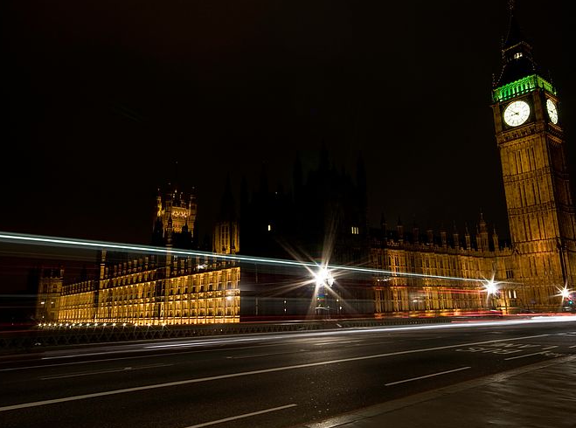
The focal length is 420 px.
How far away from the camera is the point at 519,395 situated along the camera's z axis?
279 inches

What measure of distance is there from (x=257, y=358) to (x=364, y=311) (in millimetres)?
57357

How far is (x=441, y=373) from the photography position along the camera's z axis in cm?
1037

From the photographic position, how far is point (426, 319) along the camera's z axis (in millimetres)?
42851

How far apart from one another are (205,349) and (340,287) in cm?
4725

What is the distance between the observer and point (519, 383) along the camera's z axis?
824 centimetres

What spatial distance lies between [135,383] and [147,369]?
2.52 meters

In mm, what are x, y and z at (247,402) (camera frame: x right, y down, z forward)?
(-732, 3511, 7808)

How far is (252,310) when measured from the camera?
62565 mm

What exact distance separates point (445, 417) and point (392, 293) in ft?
245

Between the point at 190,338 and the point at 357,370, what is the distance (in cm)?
1688

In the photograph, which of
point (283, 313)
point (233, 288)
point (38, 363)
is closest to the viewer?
point (38, 363)

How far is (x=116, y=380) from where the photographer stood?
10667mm

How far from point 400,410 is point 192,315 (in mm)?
77708

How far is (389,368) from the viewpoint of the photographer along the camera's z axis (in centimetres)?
1140

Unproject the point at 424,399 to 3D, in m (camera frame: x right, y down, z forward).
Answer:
(2.28, 3.11, 6.82)

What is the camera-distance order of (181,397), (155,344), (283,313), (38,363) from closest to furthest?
(181,397) < (38,363) < (155,344) < (283,313)

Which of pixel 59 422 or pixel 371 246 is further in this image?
pixel 371 246

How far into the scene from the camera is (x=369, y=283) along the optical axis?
2876 inches

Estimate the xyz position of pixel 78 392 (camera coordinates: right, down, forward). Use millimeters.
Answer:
(-4423, 3819, 9196)

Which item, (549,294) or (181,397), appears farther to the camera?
(549,294)

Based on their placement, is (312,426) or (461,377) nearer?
(312,426)

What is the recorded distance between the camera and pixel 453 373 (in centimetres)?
1033
